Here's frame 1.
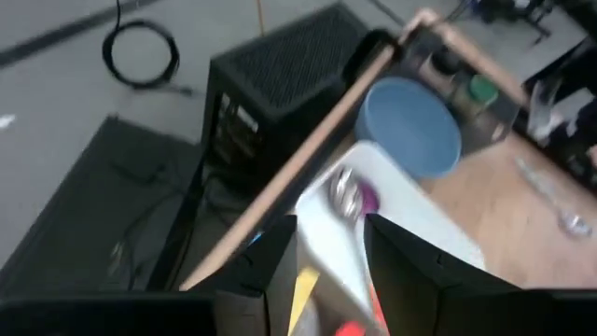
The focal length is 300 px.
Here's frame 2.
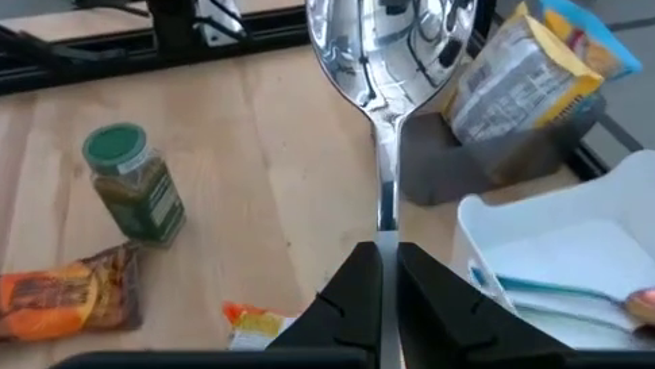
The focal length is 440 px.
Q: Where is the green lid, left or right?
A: left
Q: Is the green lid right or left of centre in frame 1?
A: right
